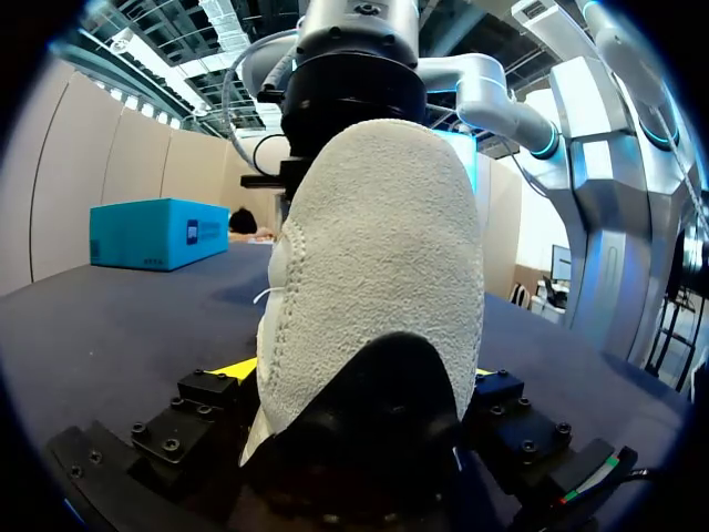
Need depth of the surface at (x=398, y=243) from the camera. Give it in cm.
About 6 centimetres from the camera.

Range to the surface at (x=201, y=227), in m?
The depth is 0.48 metres.

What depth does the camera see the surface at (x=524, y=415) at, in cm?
Depth: 5 centimetres.

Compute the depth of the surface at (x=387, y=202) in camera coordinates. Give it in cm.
That's 6 centimetres.

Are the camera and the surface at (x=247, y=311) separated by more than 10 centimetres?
yep

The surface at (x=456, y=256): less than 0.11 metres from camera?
yep

